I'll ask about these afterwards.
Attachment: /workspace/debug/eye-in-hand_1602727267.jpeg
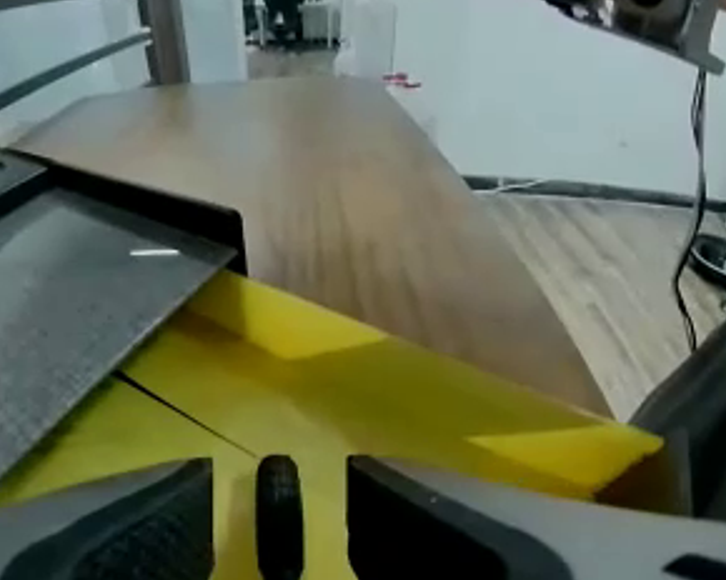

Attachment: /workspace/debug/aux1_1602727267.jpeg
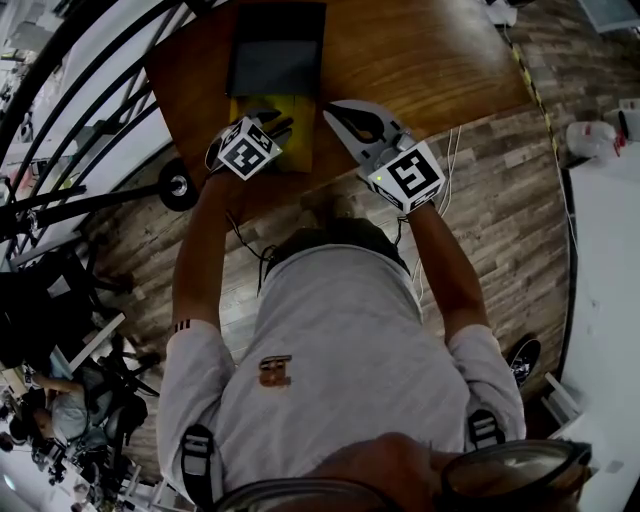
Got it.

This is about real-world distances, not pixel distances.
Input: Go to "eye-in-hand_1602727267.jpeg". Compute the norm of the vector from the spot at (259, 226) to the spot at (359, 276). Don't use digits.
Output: nine centimetres
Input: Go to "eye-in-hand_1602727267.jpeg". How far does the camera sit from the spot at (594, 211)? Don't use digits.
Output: one hundred eighty-eight centimetres
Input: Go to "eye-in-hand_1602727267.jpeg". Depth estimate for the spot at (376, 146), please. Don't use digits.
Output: thirty-eight centimetres
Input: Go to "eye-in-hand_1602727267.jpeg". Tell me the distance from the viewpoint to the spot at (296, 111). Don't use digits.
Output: forty-six centimetres
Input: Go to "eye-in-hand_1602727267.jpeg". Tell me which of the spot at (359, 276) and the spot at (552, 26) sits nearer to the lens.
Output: the spot at (359, 276)
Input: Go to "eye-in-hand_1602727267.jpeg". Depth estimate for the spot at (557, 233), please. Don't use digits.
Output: one hundred sixty-eight centimetres
